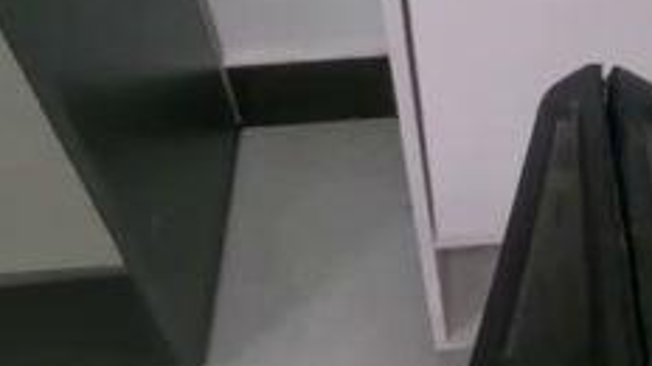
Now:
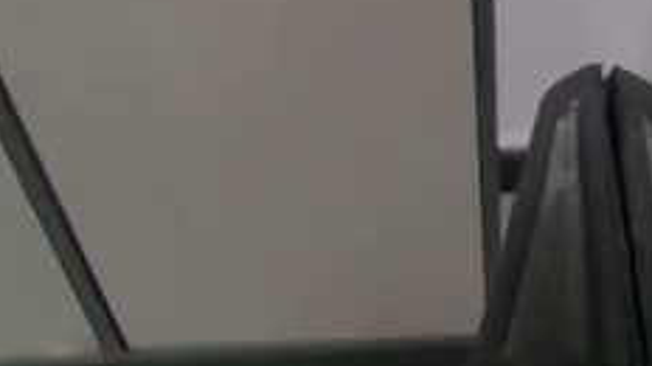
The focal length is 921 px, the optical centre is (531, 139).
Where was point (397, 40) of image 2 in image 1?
out of view
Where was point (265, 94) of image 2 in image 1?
out of view
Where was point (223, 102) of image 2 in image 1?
out of view
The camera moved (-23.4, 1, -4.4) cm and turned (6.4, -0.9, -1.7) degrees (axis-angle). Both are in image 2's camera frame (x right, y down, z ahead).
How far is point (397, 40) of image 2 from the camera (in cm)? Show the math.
In image 1: out of view, so can't triangulate
Depth by eye ≈ 48.2 cm
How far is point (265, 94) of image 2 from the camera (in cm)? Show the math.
In image 1: out of view, so can't triangulate
Depth by eye ≈ 49.7 cm
